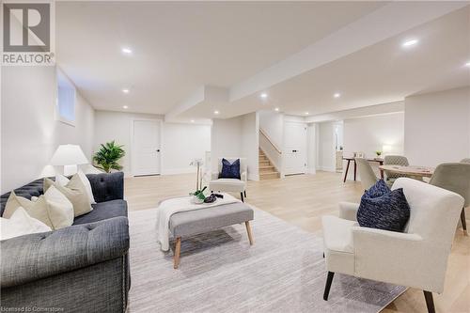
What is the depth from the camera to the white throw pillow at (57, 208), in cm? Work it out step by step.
Edge pixels: (52, 185), (65, 227)
Actual size parallel to the image plane ≈ 34.8 cm
Apparent size = √((65 − 52)² + (227 − 185)²) = 44 px
Focal length ≈ 200 px
Distance from the camera = focal length × actual size / apparent size = 200 × 34.8 / 44 = 158.2 cm
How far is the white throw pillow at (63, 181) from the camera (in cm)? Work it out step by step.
Edge pixels: (55, 180), (69, 180)
Actual size parallel to the image plane ≈ 15.1 cm
Apparent size = 69 − 55 = 14 px
Distance from the camera = focal length × actual size / apparent size = 200 × 15.1 / 14 = 215.7 cm
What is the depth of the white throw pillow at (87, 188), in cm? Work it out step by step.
Edge pixels: (79, 169), (95, 203)
Actual size parallel to the image plane ≈ 43.4 cm
Apparent size = √((95 − 79)² + (203 − 169)²) = 38 px
Distance from the camera = focal length × actual size / apparent size = 200 × 43.4 / 38 = 228.4 cm
